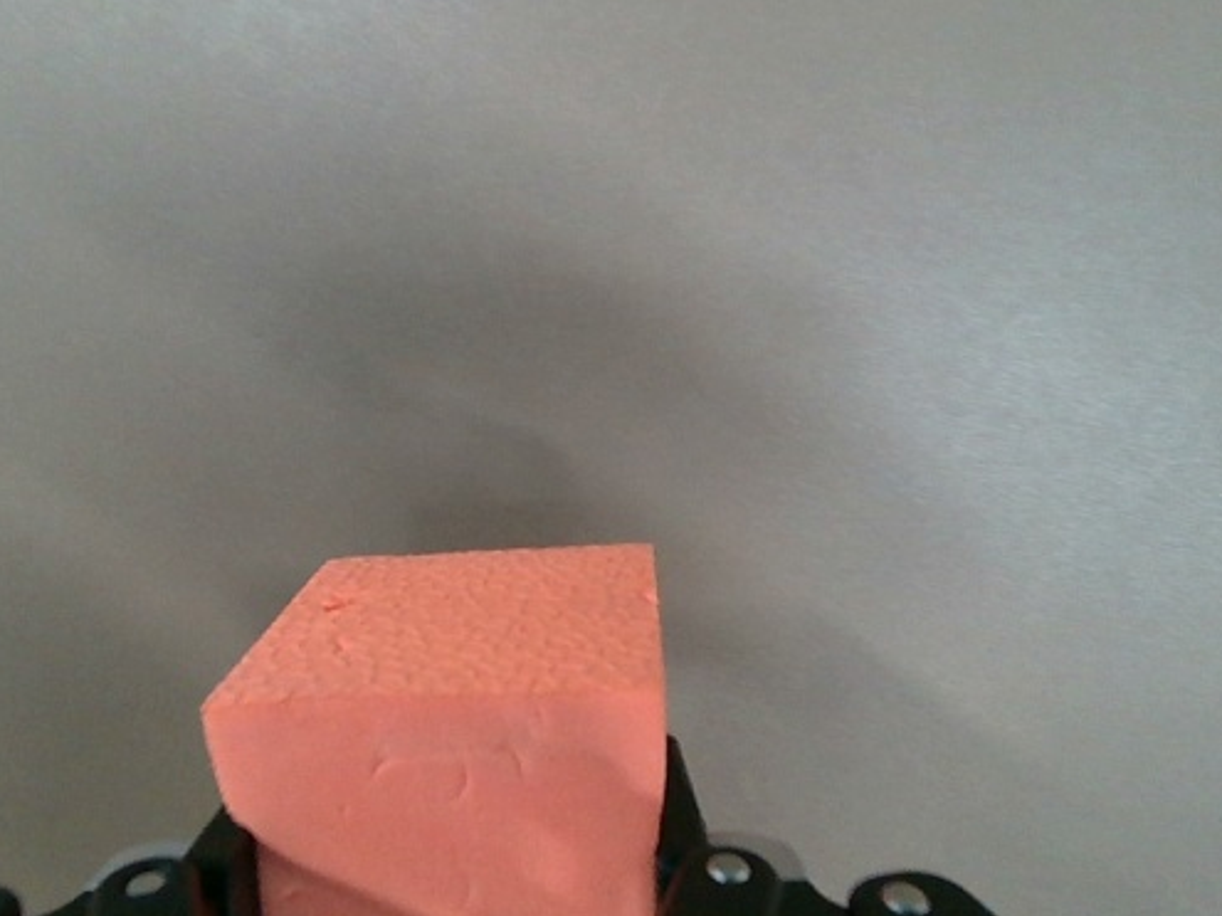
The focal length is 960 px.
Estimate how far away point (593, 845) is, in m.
0.121
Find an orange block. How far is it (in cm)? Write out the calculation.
Location: (438, 736)
Opposite edges: (224, 798), (663, 779)
Size in the image = sqrt((663 - 224)^2 + (798 - 779)^2) = 439 px
Physical size: about 5.8 cm
Depth = focal length * physical size / size in the image = 960 * 5.8 / 439 = 12.7 cm
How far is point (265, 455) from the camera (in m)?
0.259
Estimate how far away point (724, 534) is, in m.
0.234
